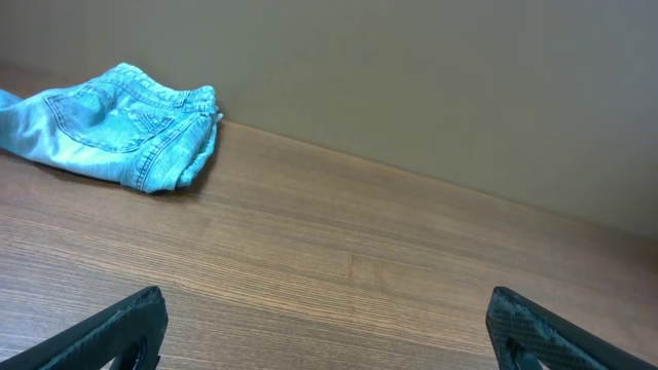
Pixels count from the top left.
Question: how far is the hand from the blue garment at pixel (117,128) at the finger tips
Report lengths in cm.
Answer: 44.1 cm

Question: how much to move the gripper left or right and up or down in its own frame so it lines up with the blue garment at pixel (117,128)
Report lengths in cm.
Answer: left 27.3 cm, down 4.9 cm

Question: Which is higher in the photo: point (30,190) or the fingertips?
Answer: point (30,190)

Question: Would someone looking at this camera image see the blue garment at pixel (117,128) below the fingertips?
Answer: no

